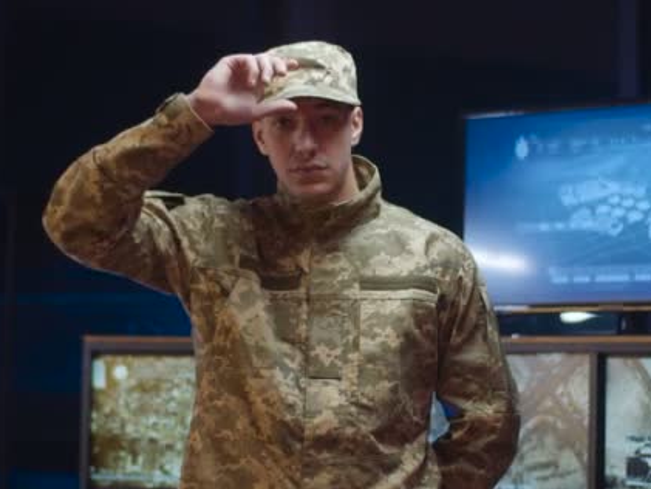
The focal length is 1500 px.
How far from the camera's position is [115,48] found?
4900 mm

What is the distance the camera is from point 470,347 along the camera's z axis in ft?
7.20

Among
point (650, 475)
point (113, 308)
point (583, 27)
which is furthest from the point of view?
point (113, 308)

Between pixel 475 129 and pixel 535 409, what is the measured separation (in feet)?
2.17

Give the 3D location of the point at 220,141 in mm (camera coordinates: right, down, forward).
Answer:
(-323, -316, 4607)

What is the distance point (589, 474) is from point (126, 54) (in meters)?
2.46

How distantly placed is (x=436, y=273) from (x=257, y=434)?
351 mm

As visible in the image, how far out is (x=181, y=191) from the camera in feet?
15.3

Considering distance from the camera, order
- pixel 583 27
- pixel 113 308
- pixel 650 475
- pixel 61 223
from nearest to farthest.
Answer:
pixel 61 223, pixel 650 475, pixel 583 27, pixel 113 308

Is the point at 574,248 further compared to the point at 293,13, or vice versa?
the point at 293,13

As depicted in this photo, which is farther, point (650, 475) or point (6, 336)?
point (6, 336)

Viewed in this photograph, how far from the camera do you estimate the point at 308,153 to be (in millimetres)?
2097

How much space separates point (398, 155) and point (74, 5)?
57.5 inches

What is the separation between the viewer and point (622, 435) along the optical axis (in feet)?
9.81

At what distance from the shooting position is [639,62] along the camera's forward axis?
374 centimetres

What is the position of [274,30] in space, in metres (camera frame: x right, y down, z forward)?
(-0.15, -0.62, 4.36)

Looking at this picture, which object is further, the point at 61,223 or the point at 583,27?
the point at 583,27

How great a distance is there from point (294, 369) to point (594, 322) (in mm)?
1785

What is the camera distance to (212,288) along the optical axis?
83.4 inches

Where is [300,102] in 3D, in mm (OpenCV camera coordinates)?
(-35, -198, 2097)

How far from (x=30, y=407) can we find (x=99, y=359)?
4.51 feet

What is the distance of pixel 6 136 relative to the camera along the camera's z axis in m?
5.02

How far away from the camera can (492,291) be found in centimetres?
331
